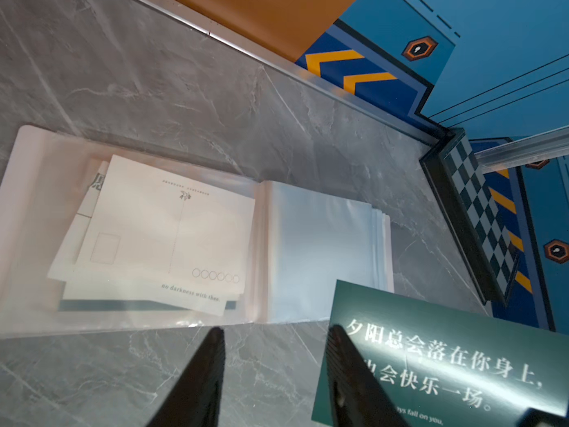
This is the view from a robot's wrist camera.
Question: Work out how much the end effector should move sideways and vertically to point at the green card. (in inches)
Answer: right by 4.4, then down by 3.2

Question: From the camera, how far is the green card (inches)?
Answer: 6.6

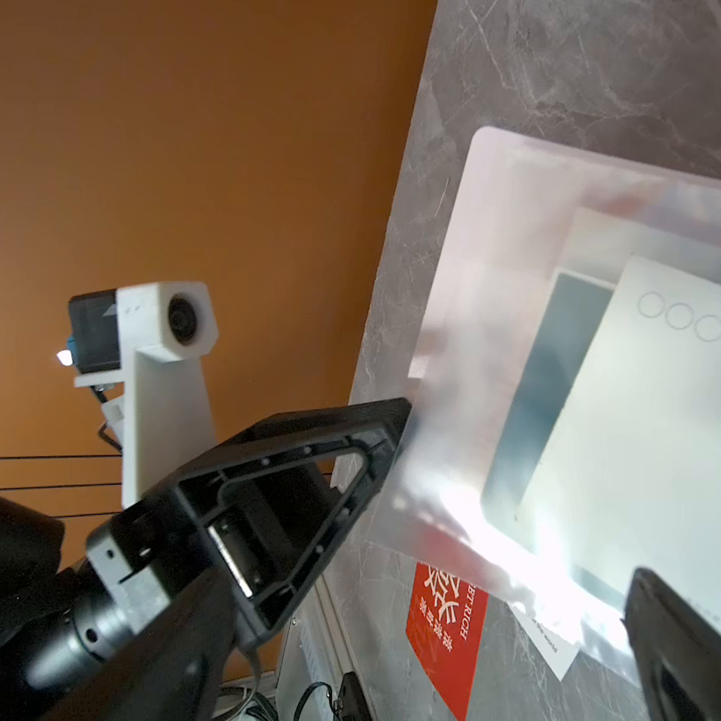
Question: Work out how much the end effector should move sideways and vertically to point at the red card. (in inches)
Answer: right by 0.5, then down by 9.5

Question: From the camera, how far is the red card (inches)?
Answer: 13.7

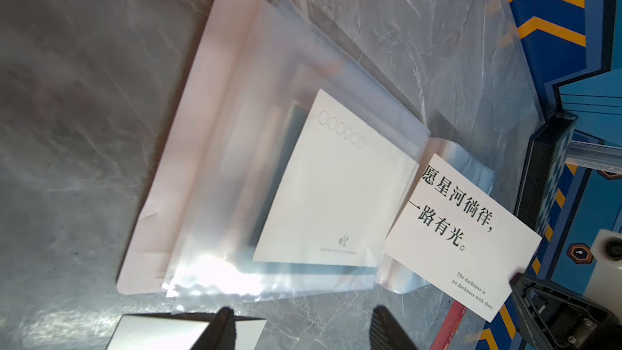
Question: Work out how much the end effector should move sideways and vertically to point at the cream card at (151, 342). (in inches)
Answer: left by 3.1, then down by 2.1

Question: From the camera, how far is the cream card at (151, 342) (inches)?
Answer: 5.6

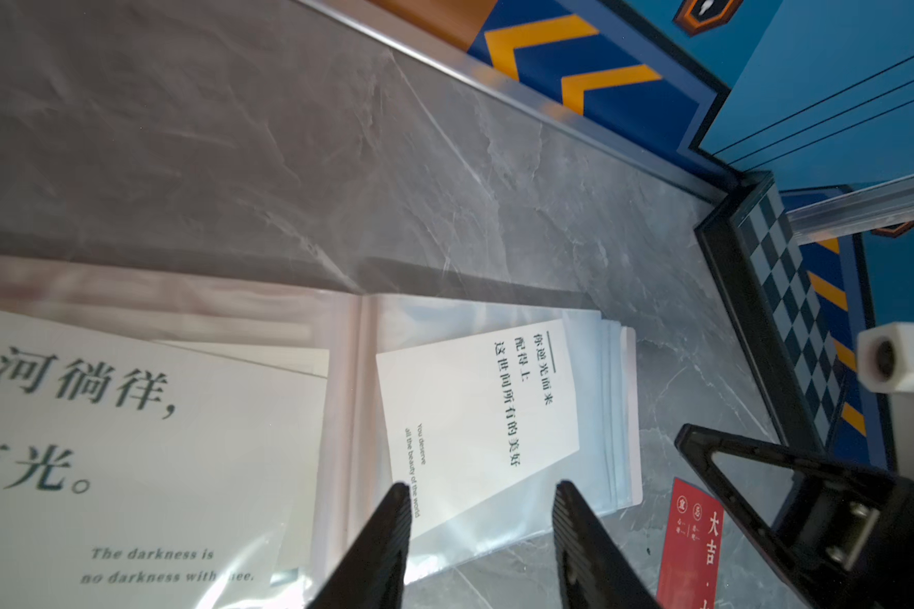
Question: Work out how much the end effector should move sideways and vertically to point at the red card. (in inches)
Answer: right by 8.0, then down by 10.0

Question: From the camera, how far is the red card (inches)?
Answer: 13.2

